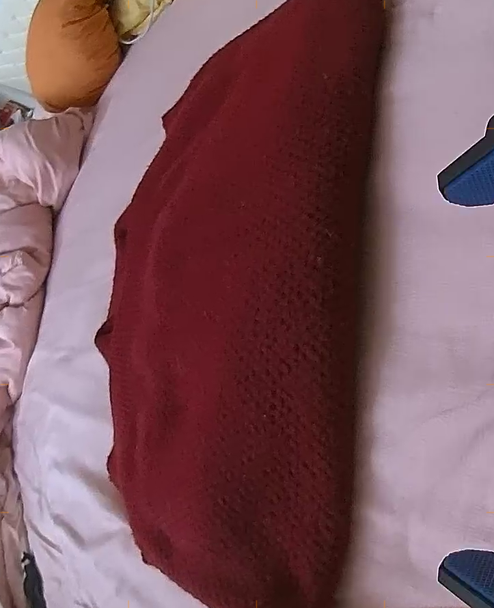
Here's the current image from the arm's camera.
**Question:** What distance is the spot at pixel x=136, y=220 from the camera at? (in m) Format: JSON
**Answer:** {"estimate_m": 0.444}

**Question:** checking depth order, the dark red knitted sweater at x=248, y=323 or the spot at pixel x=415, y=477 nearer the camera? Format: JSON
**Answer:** {"estimate": "spot at pixel x=415, y=477"}

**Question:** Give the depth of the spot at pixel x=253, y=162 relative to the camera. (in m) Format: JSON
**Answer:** {"estimate_m": 0.280}

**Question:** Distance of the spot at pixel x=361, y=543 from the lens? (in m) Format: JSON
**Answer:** {"estimate_m": 0.184}

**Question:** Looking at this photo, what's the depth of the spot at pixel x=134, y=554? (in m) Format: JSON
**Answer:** {"estimate_m": 0.346}

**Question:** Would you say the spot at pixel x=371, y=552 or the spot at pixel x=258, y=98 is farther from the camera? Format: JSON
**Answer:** {"estimate": "spot at pixel x=258, y=98"}

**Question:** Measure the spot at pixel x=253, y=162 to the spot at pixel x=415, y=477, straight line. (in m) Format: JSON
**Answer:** {"estimate_m": 0.222}

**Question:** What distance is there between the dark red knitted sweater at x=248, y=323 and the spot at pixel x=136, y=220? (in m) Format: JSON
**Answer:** {"estimate_m": 0.256}

